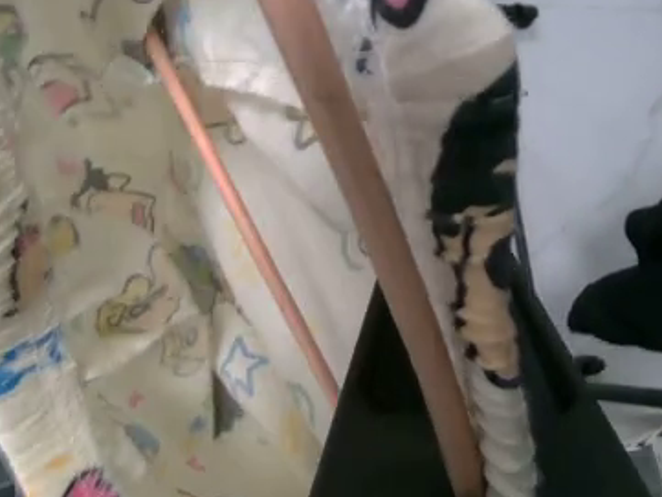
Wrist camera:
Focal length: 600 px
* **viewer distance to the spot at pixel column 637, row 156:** 124.4 centimetres
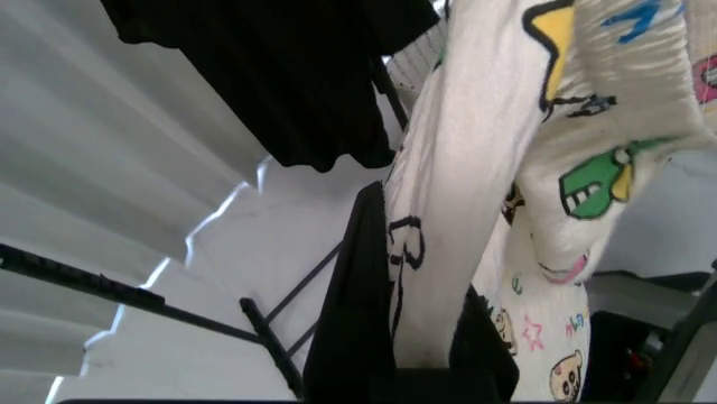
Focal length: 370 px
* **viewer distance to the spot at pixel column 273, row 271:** 129.1 centimetres
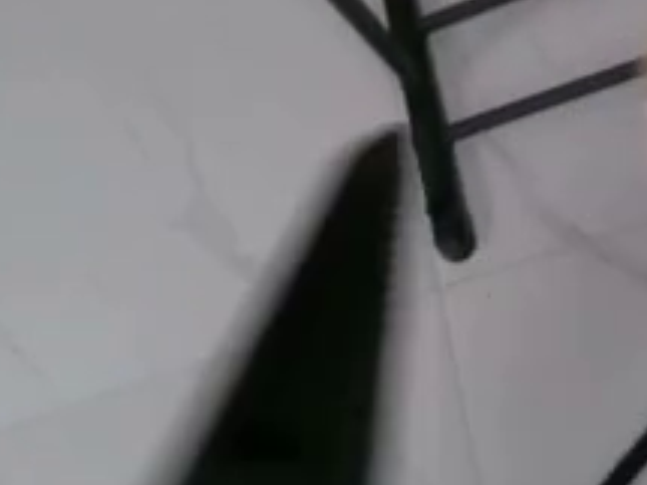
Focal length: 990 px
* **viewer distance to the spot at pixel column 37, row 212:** 129.5 centimetres
